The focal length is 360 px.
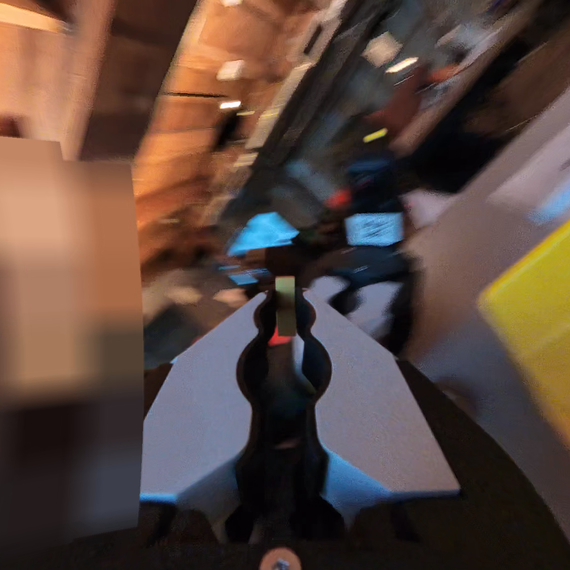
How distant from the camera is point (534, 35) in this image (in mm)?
5034

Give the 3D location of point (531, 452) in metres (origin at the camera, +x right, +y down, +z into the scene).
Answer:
(0.131, 0.090, 0.179)

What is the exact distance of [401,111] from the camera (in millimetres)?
2674

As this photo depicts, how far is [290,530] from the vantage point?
0.271 metres

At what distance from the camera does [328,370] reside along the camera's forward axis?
9.0cm

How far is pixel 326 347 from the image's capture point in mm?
99

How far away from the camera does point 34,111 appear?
324.5cm

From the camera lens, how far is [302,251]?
12.478 feet

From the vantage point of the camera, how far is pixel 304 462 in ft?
1.038

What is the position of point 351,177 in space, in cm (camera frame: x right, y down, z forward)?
(5.2, -8.0, 28.7)

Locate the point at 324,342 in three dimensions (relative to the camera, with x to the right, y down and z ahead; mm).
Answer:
(11, 17, 101)

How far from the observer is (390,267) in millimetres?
287
